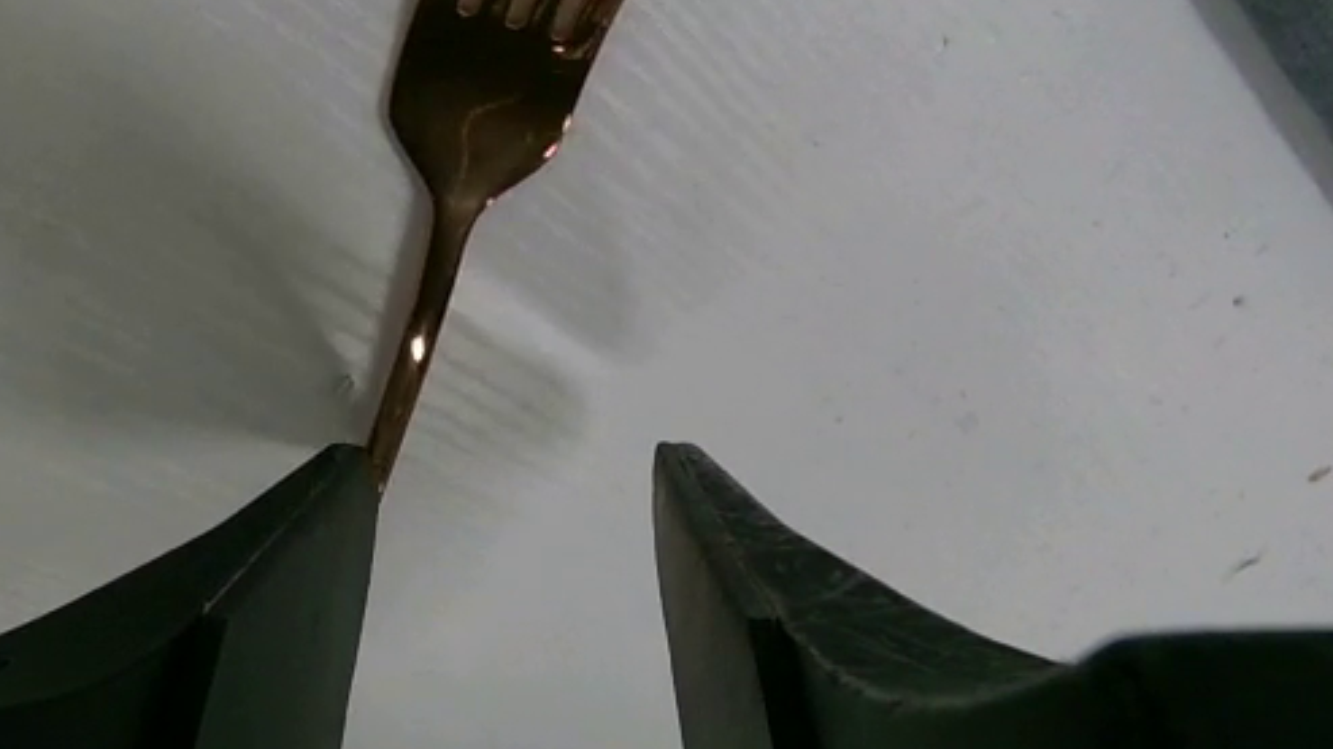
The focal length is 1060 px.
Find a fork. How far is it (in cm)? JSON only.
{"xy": [490, 79], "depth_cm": 12.4}
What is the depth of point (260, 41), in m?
0.116
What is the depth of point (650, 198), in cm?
14.2
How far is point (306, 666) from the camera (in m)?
0.111
